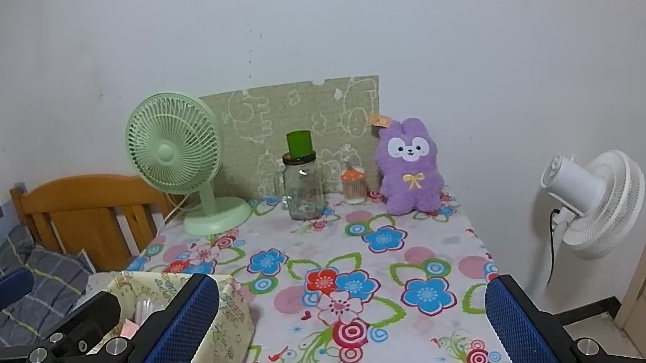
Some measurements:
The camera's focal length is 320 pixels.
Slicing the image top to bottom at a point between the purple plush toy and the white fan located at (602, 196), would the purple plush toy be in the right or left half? Left.
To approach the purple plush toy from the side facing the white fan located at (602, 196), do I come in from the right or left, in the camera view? Right.
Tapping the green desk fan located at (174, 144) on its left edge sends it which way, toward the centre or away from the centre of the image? Toward the centre.
